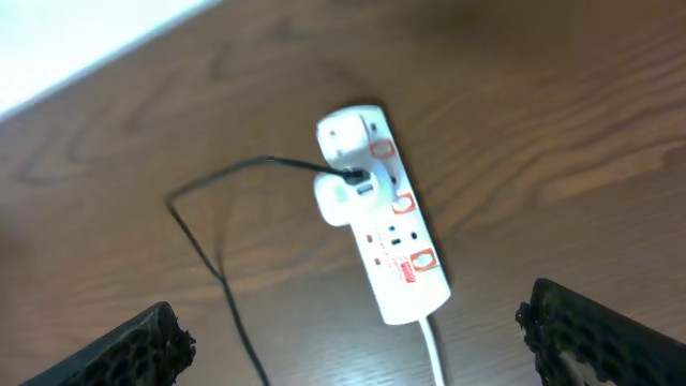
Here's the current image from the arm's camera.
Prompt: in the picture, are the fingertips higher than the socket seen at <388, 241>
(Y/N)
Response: N

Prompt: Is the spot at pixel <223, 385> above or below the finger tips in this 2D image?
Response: below

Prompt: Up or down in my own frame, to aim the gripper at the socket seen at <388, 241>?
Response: down

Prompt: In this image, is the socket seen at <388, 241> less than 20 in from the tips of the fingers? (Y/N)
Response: Y

